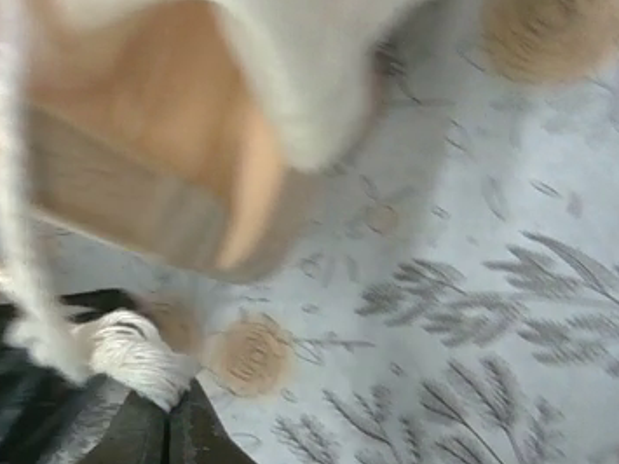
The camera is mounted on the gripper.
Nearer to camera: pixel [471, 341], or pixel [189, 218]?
pixel [189, 218]

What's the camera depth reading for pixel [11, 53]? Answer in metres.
0.107

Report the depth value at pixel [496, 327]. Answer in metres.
0.228

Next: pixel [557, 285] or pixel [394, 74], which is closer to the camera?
pixel [557, 285]

